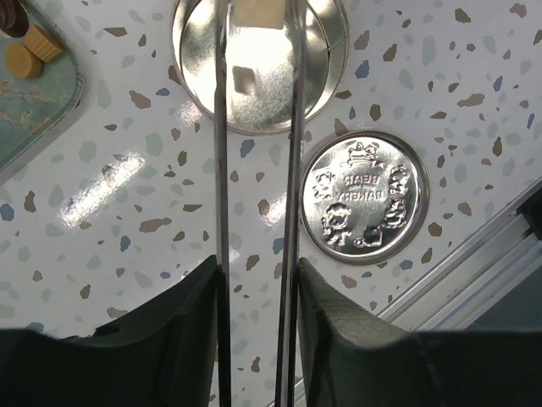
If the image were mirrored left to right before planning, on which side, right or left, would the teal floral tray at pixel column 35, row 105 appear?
right
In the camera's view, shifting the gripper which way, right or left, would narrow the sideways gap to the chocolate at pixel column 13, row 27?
left
